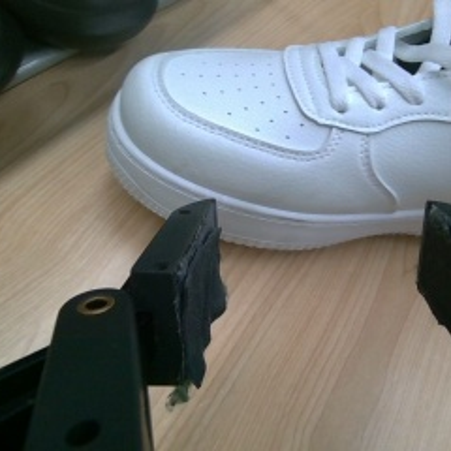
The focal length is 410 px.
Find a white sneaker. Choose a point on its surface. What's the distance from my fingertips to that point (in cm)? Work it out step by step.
Where the fingertips would meet: at (316, 232), depth ≈ 11.2 cm
White sneaker: at (322, 138), depth ≈ 17.0 cm
Ahead = object depth - fingertip depth = 17.0 - 11.2 = 5.8 cm
Right of the fingertips ≈ 0.8 cm
Down from the fingertips ≈ -3.8 cm
Total distance = √(ahead² + right² + down²) = √(5.8² + 0.8² + (-3.8)²) = 7.0 cm
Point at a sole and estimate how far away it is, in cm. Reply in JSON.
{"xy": [256, 226], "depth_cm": 18.9}
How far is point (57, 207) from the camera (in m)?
0.193
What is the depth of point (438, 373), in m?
0.213
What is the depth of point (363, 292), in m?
0.223
